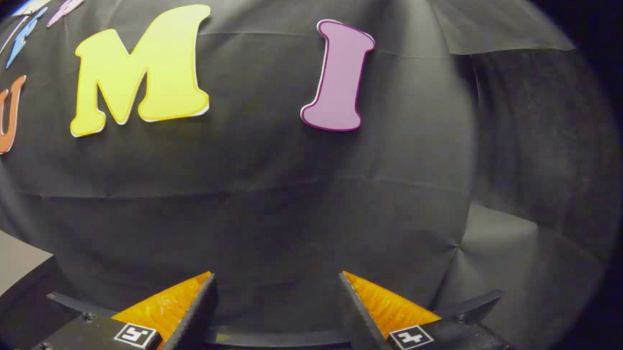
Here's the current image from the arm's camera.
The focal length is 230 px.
distance from camera to the black cloth wall at (262, 201), in cm?
Answer: 47.3 cm
The point at (273, 255) is how far from the camera, in cm?
Answer: 51.2 cm
Determine the additional camera distance of the point at (440, 52) over the point at (128, 135). (Unit: cm)
Answer: 6.4 cm
Which is further off, the point at (153, 81) or the point at (466, 238)?
Answer: The point at (466, 238)
Could you estimate how far the point at (414, 149) is from the camera, in cm?
Answer: 48.3 cm
Range to the point at (169, 281), in cm?
Answer: 46.0 cm
